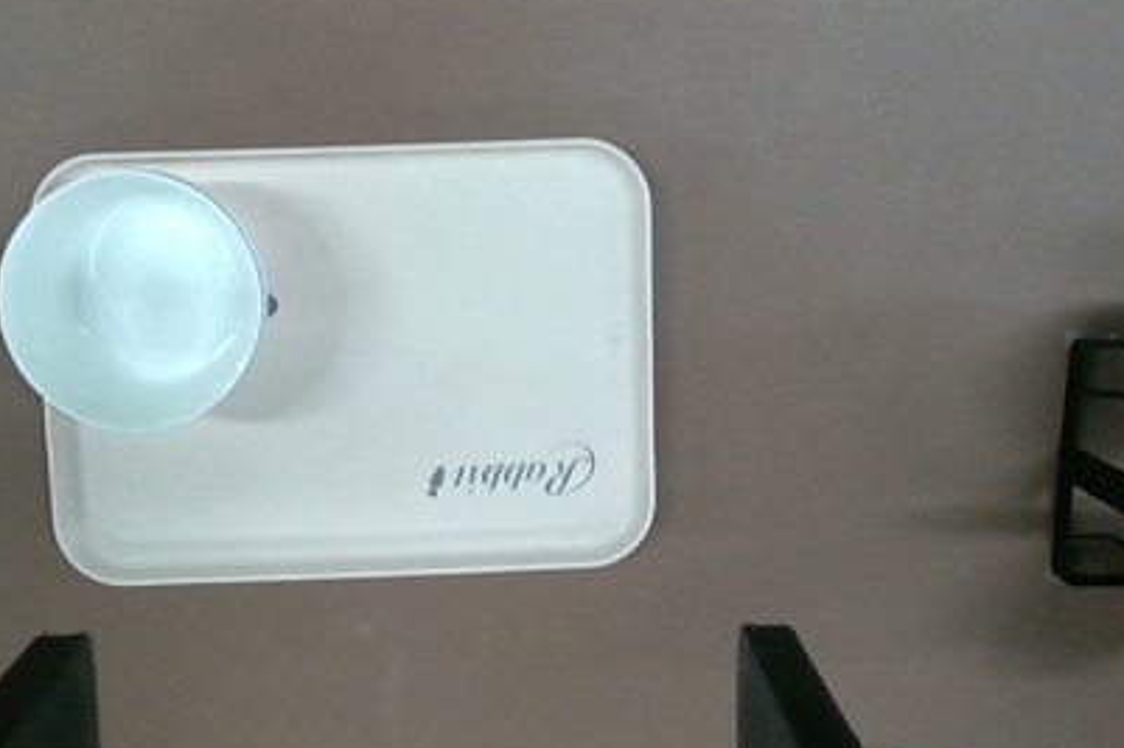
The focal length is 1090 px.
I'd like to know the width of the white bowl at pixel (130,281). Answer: 0.118 meters.
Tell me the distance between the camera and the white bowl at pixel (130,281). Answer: 0.530 meters.
